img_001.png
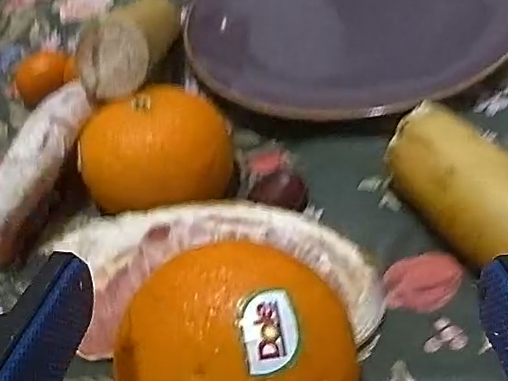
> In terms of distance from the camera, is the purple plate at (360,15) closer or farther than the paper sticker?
Farther
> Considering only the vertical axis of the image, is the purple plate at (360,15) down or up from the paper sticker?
Up
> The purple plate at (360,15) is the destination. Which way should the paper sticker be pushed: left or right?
Right
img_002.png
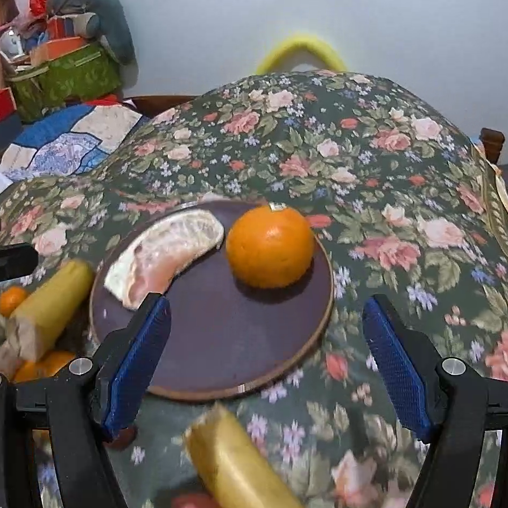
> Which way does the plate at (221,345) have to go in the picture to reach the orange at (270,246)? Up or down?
Up
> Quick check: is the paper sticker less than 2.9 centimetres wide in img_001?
Yes
